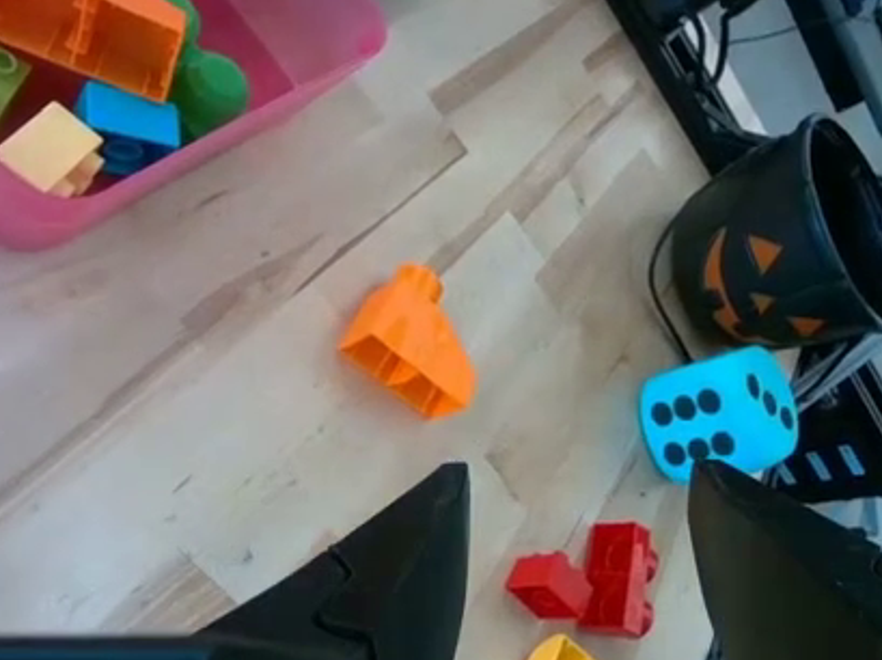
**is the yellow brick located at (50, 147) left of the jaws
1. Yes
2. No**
1

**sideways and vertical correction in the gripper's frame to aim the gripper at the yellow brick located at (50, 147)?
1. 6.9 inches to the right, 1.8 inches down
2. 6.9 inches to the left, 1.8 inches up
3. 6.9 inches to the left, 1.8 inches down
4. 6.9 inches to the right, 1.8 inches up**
2

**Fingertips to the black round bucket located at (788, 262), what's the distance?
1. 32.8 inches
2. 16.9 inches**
2

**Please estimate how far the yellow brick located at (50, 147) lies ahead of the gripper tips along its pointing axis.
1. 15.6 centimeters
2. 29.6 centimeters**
1

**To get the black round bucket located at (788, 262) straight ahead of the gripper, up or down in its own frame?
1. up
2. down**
2

